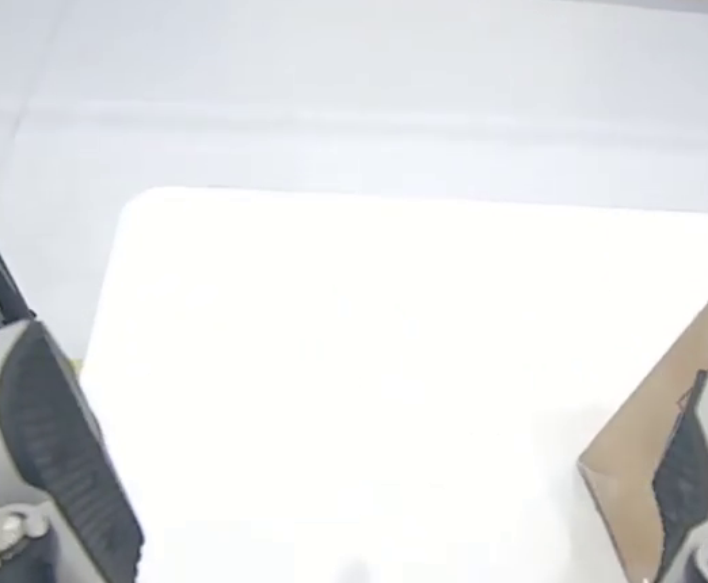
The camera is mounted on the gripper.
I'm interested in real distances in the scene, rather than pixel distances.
The Euclidean distance from the spot at 266,163 to the spot at 619,170 measures 0.86 metres.
The spot at 619,170 appears at a camera distance of 1.61 metres.
The spot at 469,166 is at a depth of 1.57 metres.
The spot at 67,252 has a depth from the camera of 1.28 metres.
The spot at 172,98 lies at roughly 1.63 metres from the camera.
From the viewpoint of this photo, the spot at 611,526 is 0.34 metres away.
